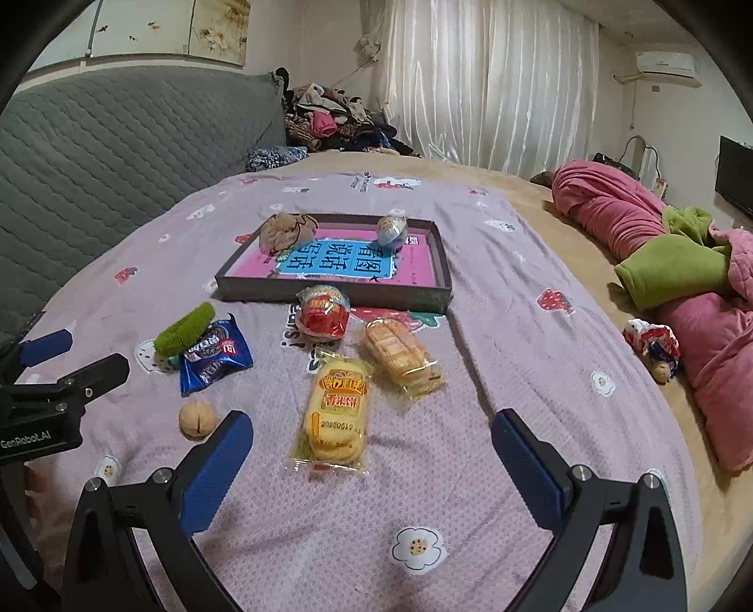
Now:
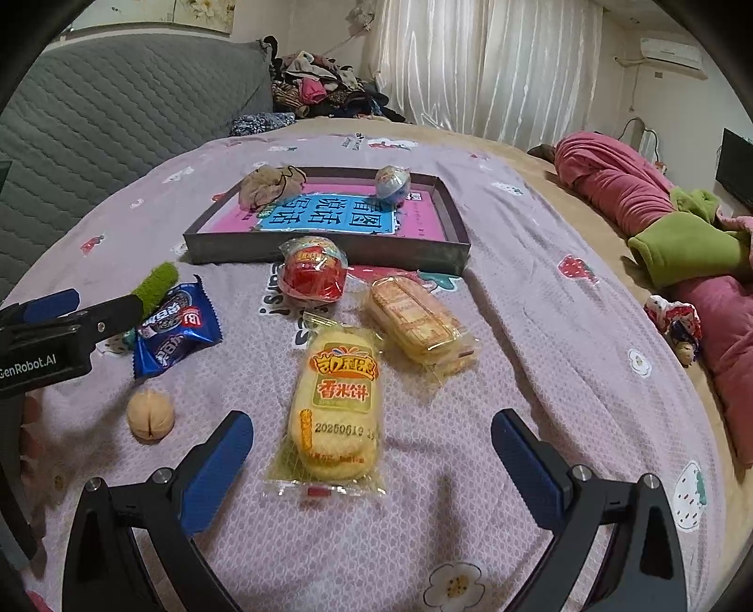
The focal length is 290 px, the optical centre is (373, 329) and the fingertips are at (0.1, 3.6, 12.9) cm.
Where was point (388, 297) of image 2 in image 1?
[378, 336]
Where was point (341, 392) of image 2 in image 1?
[339, 402]
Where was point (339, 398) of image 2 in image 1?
[338, 406]
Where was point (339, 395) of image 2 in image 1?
[338, 404]
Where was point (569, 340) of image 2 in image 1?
[533, 366]
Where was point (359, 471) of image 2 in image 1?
[349, 454]
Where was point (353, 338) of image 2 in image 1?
[350, 366]
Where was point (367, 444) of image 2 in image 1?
[355, 435]
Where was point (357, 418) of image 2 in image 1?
[349, 419]
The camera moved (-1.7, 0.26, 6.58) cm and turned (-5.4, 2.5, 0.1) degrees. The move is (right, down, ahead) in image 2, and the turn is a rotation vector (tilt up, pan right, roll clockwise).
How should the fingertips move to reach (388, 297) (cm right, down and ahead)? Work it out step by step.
Match in image 1: (378, 336)
Lens distortion: small
Corrected for the turn = (378, 336) rotated by (5.4, -2.5, -0.1) degrees = (365, 309)
Shift in x = 365 - 388 = -23 px
Pixels from centre = 365 - 373 = -8 px
Depth = (focal length * move right - pixels from centre * move ahead) / shift = (290 * (-1.7) - (-8) * 6.58) / (-23) = (-493 - (-52.64)) / (-23) = -440.36 / (-23) = 19.1 cm
Right of the camera = (x - centre x) * depth / focal length = (388 - 373) * 19.1 / 290 = 1.0 cm
Down from the camera = (y - centre y) * depth / focal length = (297 - 329) * 19.1 / 290 = -2.1 cm
Offset = (right, down, depth) - fingertips = (1.0, -2.1, 19.1) - (0.1, 3.6, 12.9) = (0.9, -5.7, 6.2) cm
Would the fingertips close on that exact spot? no
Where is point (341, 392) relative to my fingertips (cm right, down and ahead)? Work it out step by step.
Match in image 1: (339, 402)
Lens distortion: small
Corrected for the turn = (339, 402) rotated by (5.4, -2.5, -0.1) degrees = (327, 374)
Shift in y = 374 - 392 = -18 px
Pixels from centre = 374 - 329 = 45 px
Depth = (focal length * move down - pixels from centre * move ahead) / shift = (290 * 0.26 - 45 * 6.58) / (-18) = (75.4 - 296.1) / (-18) = -220.7 / (-18) = 12.3 cm
Right of the camera = (x - centre x) * depth / focal length = (341 - 373) * 12.3 / 290 = -1.4 cm
Down from the camera = (y - centre y) * depth / focal length = (392 - 329) * 12.3 / 290 = 2.7 cm
Offset = (right, down, depth) - fingertips = (-1.4, 2.7, 12.3) - (0.1, 3.6, 12.9) = (-1.5, -0.9, -0.6) cm
Would the fingertips close on that exact spot? maybe
